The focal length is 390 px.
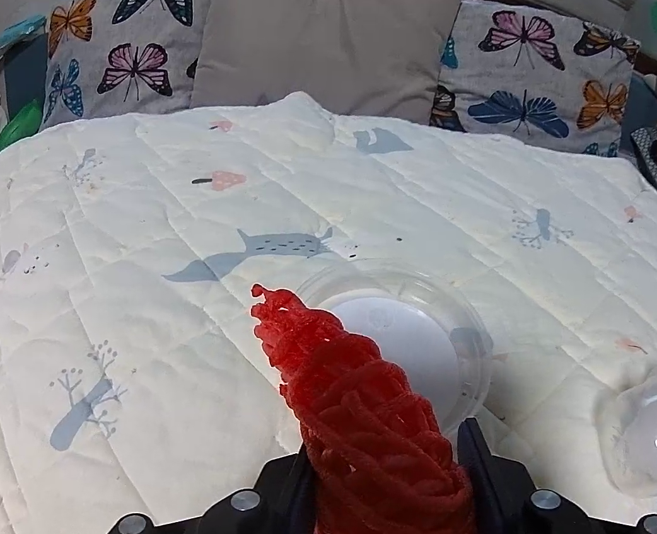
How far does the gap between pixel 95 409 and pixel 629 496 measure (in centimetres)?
26.7

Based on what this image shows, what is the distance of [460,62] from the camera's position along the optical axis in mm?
796

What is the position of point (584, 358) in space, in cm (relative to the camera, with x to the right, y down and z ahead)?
(14.2, 4.7, 17.9)

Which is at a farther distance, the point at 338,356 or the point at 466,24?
the point at 466,24

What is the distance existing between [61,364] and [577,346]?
0.286 meters

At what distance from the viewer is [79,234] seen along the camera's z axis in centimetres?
23.0

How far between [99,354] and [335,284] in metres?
0.131

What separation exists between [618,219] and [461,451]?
0.303m

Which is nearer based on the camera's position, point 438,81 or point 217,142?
point 217,142

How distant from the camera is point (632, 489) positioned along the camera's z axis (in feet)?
0.398

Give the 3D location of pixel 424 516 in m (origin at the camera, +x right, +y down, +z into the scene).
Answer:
(0.021, 0.057, 0.074)

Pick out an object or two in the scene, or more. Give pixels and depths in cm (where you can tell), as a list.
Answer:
- clear round lid (412, 337)
- red foam fruit net (330, 356)
- white quilted bed cover (140, 280): 20.3 cm

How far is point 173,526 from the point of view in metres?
0.070

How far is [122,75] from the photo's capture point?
0.797m

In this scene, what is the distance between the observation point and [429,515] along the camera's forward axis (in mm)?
74

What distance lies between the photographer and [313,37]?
0.782 m

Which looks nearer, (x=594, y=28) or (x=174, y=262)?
(x=174, y=262)

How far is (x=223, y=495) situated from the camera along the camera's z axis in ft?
0.431
